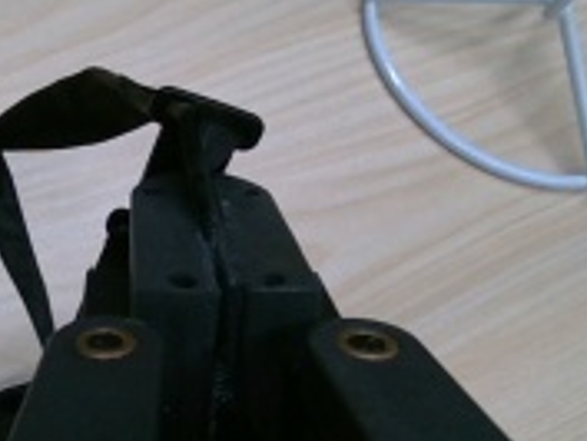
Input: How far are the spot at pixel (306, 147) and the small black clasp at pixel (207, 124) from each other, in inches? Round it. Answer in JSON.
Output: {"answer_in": 6}
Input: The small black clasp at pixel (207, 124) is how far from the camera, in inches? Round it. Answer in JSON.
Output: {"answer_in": 5}
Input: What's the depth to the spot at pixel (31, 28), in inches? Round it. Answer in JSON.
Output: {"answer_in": 10}
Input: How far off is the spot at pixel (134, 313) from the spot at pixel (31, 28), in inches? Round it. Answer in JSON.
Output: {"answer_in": 8}
